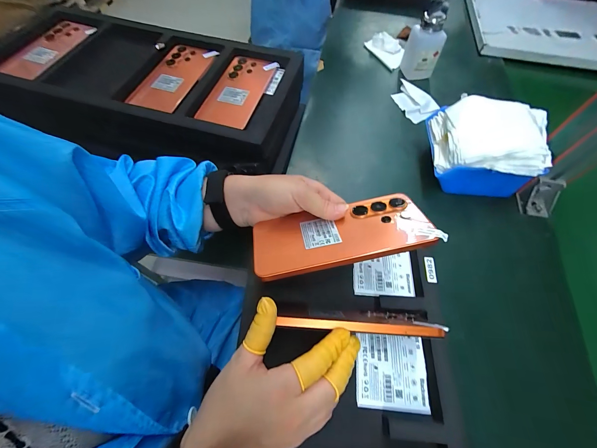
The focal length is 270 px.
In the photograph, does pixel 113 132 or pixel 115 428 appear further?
pixel 113 132

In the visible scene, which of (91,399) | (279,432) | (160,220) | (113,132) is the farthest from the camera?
(113,132)

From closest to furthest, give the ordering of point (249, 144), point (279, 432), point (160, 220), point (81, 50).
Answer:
point (279, 432)
point (160, 220)
point (249, 144)
point (81, 50)

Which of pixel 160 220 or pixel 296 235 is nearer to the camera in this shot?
pixel 296 235

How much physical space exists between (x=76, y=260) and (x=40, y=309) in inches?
1.51

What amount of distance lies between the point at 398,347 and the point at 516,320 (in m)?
0.198

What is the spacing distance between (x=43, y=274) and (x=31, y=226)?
32mm

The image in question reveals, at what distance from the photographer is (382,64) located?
0.576 meters

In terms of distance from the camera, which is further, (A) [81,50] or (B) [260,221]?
(A) [81,50]

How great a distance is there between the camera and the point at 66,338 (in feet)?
0.562

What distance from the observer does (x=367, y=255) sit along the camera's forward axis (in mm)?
234

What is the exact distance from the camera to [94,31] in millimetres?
493

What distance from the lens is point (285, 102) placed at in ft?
1.273

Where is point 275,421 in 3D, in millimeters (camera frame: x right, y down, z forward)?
(-16, 140, 188)

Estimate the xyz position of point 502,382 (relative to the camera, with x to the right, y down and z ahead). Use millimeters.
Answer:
(260, 202, 338)

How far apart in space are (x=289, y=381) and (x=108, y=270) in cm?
16.9

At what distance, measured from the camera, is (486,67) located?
588 mm

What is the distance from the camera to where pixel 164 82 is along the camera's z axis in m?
0.425

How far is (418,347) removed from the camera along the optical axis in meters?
0.290

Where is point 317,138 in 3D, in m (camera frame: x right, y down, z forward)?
(0.033, -0.152, 0.471)

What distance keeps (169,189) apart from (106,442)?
214mm

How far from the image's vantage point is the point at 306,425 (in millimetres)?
198

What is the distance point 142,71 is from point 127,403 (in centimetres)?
46.8
